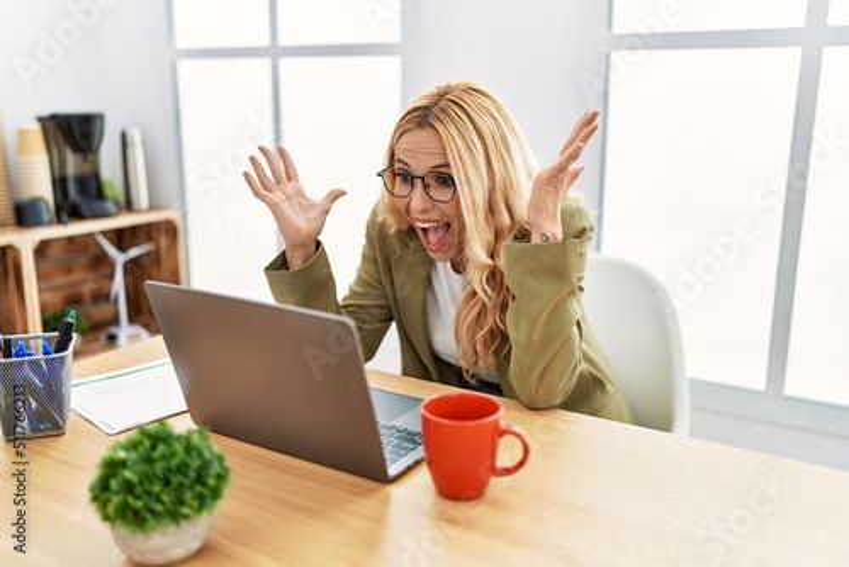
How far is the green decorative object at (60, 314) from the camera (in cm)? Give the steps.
Endpoints: (42, 321), (88, 322)
Physical size ≈ 16.8 cm
Size in pixels = √((88 − 42)² + (322 − 321)²) = 46 px
Focal length ≈ 780 px
Distance from the camera = focal length × physical size / size in pixels = 780 × 16.8 / 46 = 284.9 cm
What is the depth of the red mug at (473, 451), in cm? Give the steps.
Endpoints: (423, 445), (530, 446)
Physical size ≈ 11.7 cm
Size in pixels = √((530 − 423)² + (446 − 445)²) = 107 px
Distance from the camera = focal length × physical size / size in pixels = 780 × 11.7 / 107 = 85.3 cm
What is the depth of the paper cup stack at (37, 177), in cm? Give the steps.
Endpoints: (40, 126), (51, 218)
Physical size ≈ 32.1 cm
Size in pixels = √((51 − 40)² + (218 − 126)²) = 93 px
Distance from the camera = focal length × physical size / size in pixels = 780 × 32.1 / 93 = 269.2 cm
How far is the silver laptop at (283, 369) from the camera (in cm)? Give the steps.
Endpoints: (146, 282), (423, 457)
Physical size ≈ 38.2 cm
Size in pixels = √((423 − 146)² + (457 − 282)²) = 328 px
Distance from the camera = focal length × physical size / size in pixels = 780 × 38.2 / 328 = 90.8 cm
